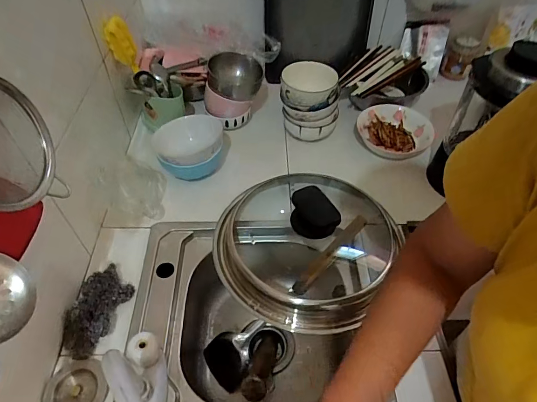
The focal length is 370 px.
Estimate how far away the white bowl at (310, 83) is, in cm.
80.0
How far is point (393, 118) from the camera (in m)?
0.844
